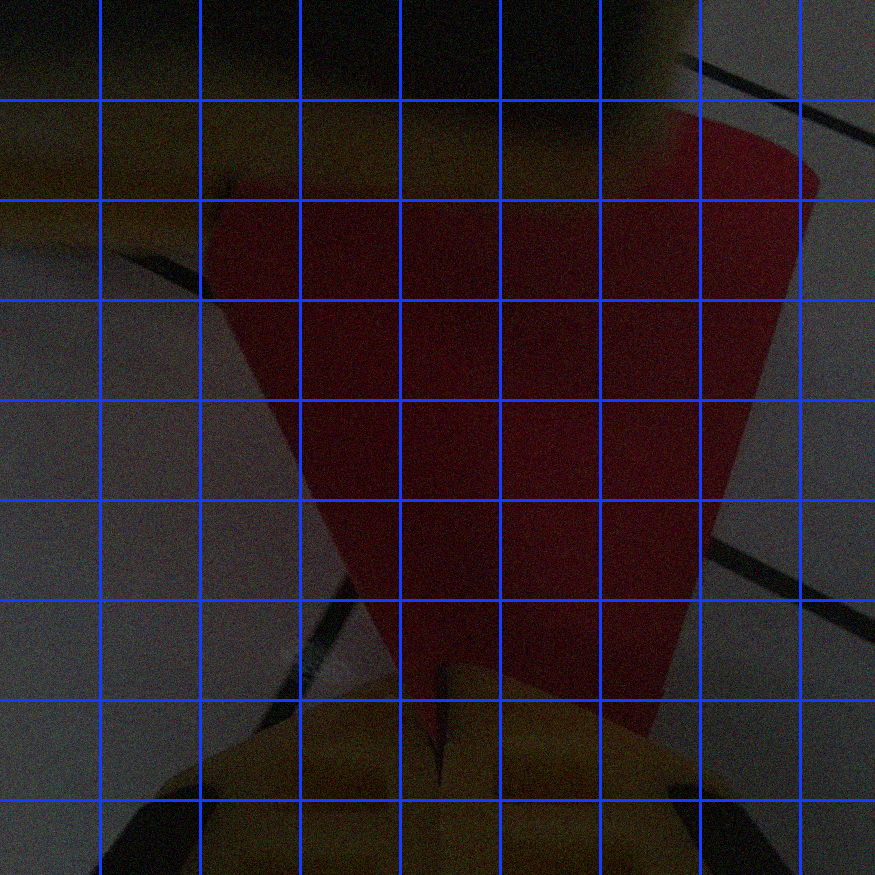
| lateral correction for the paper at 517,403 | right |
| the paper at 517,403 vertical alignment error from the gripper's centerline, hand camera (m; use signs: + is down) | -0.02 |
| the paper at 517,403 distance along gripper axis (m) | 0.05 |
